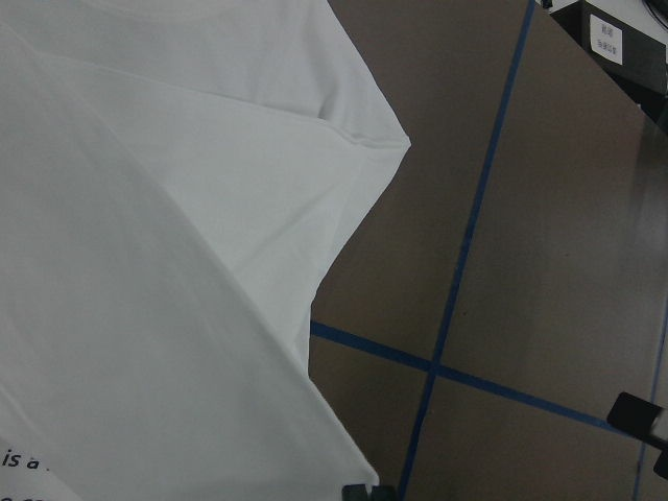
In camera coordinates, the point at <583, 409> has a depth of 559 mm.
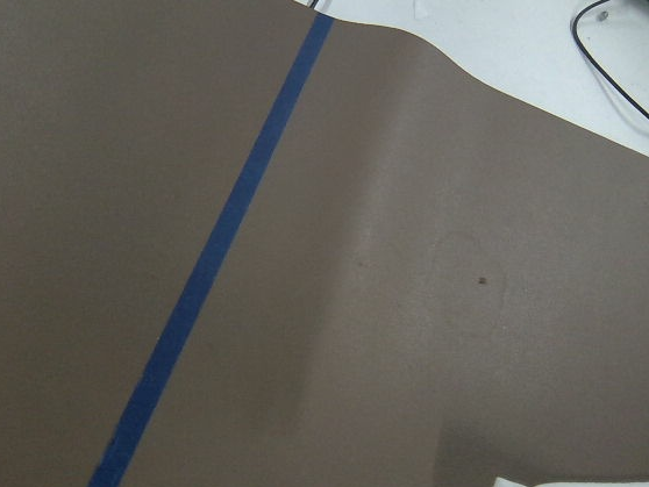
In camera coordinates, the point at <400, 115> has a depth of 286 mm.
